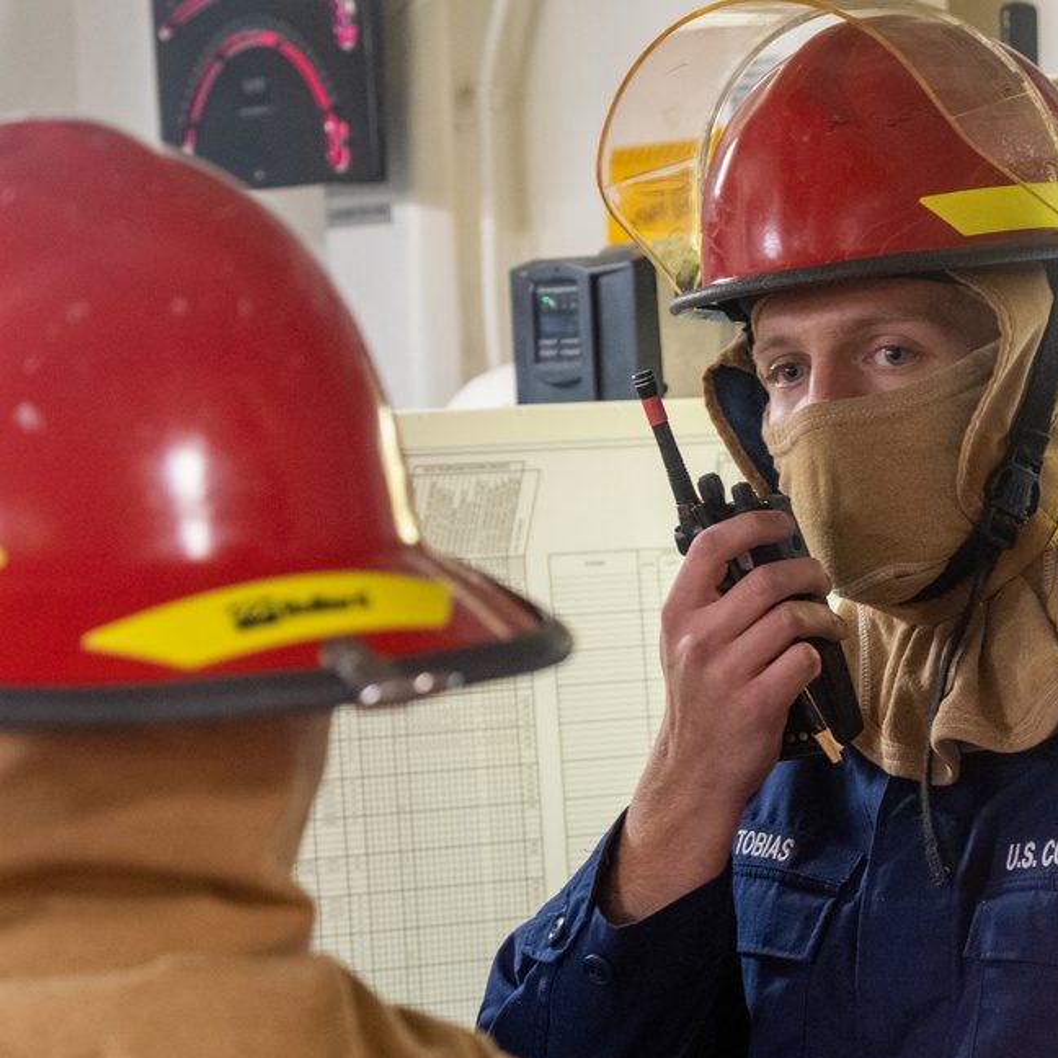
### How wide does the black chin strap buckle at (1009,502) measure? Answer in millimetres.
28 millimetres.

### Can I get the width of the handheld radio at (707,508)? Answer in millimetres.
52 millimetres.

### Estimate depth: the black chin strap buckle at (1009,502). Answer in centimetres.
132.3 centimetres.

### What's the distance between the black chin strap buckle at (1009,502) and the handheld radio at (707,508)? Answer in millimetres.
188 millimetres.

